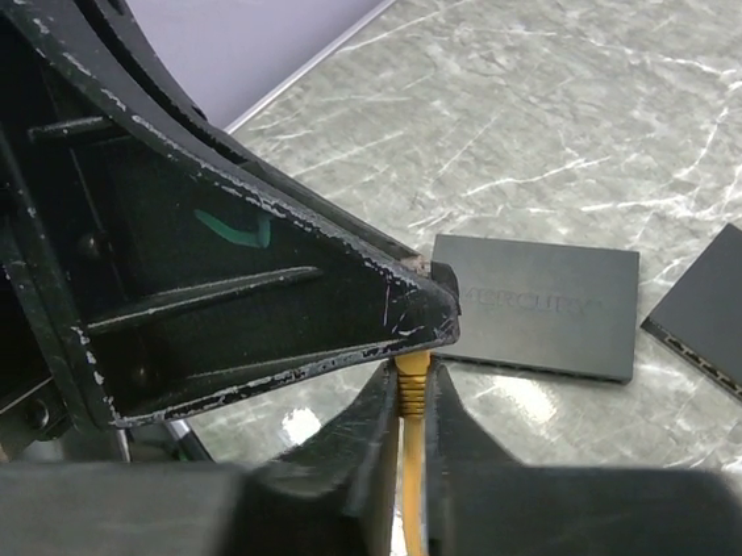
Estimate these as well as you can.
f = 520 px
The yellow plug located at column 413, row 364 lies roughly 14 mm from the fingertips.
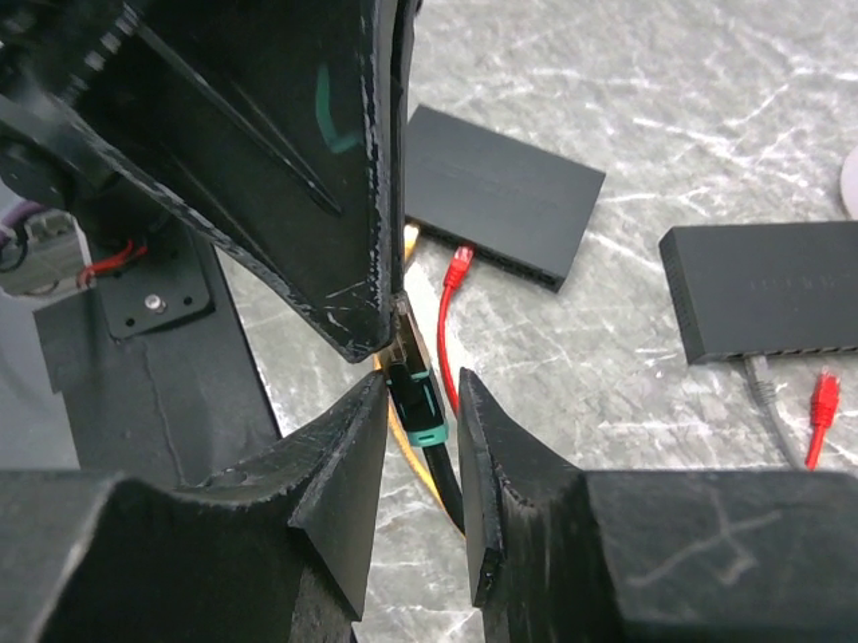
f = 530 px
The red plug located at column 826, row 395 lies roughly 347 mm from the fingertips.
